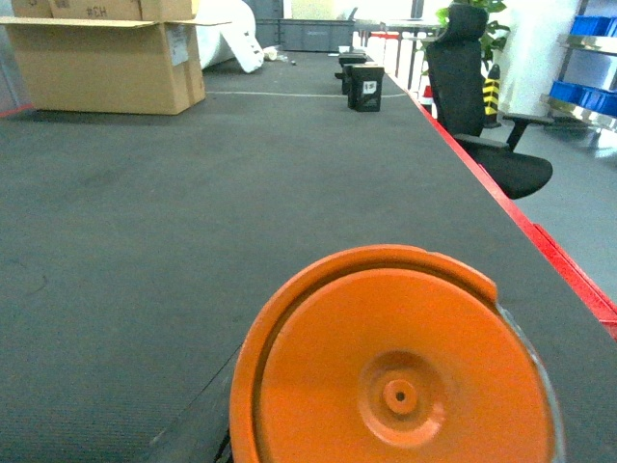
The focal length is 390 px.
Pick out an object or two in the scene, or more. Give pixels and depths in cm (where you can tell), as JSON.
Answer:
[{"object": "steel shelf", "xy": [580, 108]}, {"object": "orange cap", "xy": [395, 377], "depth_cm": 6.9}, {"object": "black office chair", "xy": [457, 87]}]

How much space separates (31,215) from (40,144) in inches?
16.28

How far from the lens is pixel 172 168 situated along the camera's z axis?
2.616 feet

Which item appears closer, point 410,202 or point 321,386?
point 321,386

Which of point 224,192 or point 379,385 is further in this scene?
point 224,192

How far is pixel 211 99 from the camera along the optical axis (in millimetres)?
1372

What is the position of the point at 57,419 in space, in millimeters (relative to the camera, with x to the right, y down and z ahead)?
(-213, 148, 319)

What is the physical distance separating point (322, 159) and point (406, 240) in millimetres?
371

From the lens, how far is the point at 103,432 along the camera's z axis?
1.020 ft

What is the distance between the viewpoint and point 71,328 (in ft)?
1.317

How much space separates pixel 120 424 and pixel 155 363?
6.1cm

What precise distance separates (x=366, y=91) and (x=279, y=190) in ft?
2.176

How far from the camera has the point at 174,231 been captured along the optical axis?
574 mm

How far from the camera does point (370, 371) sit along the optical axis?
0.227 feet

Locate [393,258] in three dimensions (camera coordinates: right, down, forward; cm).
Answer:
(1.4, 0.3, 6.8)

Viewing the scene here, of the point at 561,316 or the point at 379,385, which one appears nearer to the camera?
the point at 379,385

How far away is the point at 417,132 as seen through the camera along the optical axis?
105.9 centimetres

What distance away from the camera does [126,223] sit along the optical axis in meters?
0.596
